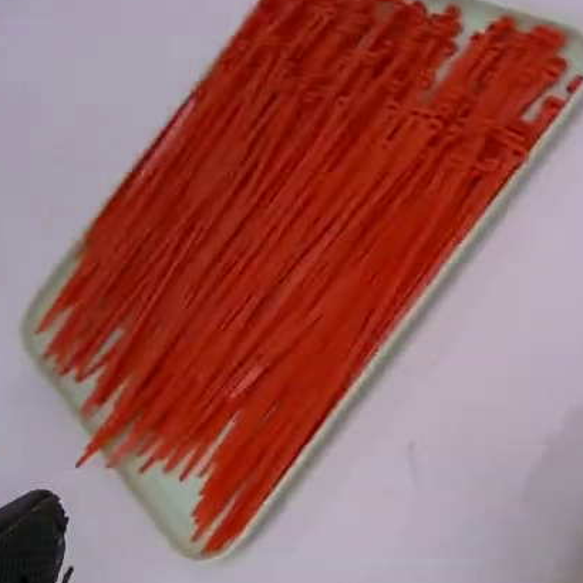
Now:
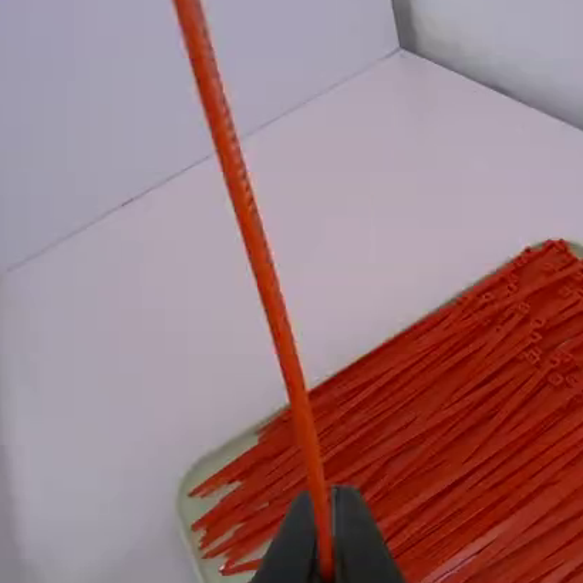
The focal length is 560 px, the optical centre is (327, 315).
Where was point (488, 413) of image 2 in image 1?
[258, 155]
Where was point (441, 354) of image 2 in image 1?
[212, 119]
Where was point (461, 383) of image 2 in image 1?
[232, 138]
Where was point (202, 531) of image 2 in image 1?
[54, 355]
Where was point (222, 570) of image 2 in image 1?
[77, 378]
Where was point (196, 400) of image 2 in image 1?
[23, 252]
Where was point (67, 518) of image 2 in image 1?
out of view
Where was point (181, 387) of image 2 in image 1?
[8, 247]
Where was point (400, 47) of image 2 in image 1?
out of view
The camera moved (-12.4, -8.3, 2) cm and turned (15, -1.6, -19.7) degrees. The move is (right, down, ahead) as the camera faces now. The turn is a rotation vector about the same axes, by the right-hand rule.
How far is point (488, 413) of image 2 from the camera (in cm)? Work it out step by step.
Same point in image 1: (258, 155)
Lens distortion: small
With the camera's turn undone = (258, 155) rotated by (-15, 1.6, 19.7) degrees = (307, 293)
Shift in x = 307 - 488 = -181 px
Pixels from centre = 307 - 327 = -20 px
Depth = (focal length * move right - pixels from centre * move ahead) / shift = (560 * (-12.4) - (-20) * 2) / (-181) = (-6944 - (-40)) / (-181) = -6904 / (-181) = 38.1 cm
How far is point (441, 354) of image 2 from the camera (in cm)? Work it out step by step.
Same point in image 1: (212, 119)
Lens distortion: small
With the camera's turn undone = (212, 119) rotated by (-15, 1.6, 19.7) degrees = (278, 248)
Shift in x = 278 - 441 = -163 px
Pixels from centre = 278 - 327 = -49 px
Depth = (focal length * move right - pixels from centre * move ahead) / shift = (560 * (-12.4) - (-49) * 2) / (-163) = (-6944 - (-98)) / (-163) = -6846 / (-163) = 42.0 cm
